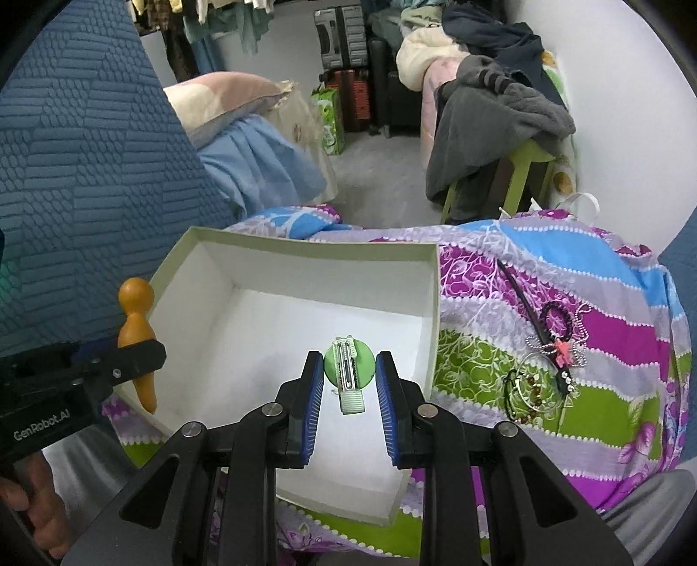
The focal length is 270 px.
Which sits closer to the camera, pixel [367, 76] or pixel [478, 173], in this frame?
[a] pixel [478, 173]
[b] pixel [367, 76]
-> a
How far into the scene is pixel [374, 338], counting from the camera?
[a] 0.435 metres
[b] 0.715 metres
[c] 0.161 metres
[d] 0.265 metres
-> d
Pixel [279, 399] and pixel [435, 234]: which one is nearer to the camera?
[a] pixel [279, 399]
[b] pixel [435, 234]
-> a
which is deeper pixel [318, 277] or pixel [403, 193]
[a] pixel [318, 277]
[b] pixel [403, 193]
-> b
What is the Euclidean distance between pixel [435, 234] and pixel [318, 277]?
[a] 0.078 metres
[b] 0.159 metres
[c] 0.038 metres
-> b
